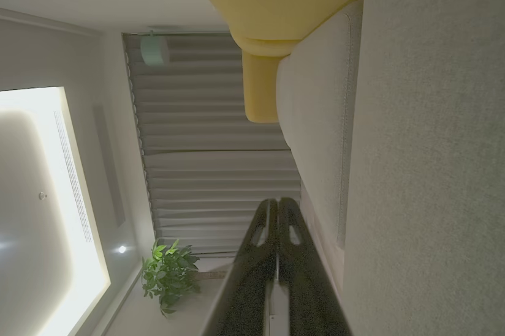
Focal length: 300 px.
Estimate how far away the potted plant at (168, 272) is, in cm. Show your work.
Actual size ≈ 68.8 cm
Edges: (144, 292), (192, 254)
Apparent size = √((192 - 144)² + (292 - 254)²) = 61 px
Depth = focal length × actual size / apparent size = 300 × 68.8 / 61 = 338.4 cm
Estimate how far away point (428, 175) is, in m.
0.211
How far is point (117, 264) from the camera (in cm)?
376.9
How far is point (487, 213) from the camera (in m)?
0.160
